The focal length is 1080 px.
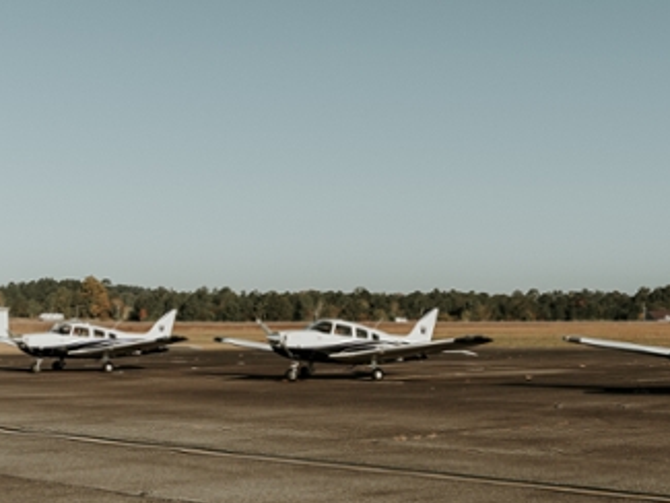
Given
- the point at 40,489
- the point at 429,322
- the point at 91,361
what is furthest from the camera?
the point at 91,361

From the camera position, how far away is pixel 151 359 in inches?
2372

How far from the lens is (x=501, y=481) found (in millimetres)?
13568

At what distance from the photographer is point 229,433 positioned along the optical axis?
2005 centimetres

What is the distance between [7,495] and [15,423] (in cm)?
1027

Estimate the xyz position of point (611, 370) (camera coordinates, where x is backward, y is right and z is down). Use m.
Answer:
(-45.29, 11.71, 5.04)

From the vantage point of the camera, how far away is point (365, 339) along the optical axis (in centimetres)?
3836

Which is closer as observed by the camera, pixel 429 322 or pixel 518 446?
pixel 518 446

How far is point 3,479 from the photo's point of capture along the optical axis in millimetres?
14194

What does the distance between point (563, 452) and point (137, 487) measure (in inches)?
269

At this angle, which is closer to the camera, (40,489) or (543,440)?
(40,489)

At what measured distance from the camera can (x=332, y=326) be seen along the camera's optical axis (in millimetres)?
38177

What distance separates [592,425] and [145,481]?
1028 centimetres

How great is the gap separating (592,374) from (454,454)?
2673cm

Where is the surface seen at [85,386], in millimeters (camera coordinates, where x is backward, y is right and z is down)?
(-36724, -8328, 4527)

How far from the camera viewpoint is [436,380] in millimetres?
38709

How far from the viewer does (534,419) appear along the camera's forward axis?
73.6 ft

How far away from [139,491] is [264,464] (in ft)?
9.28

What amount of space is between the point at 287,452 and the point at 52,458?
3.53 meters

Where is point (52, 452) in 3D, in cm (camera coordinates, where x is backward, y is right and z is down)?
(-1734, -445, 318)

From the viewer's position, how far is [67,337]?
47.8 metres

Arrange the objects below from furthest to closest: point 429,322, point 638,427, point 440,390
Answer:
point 429,322 > point 440,390 > point 638,427

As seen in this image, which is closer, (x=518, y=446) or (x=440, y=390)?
(x=518, y=446)
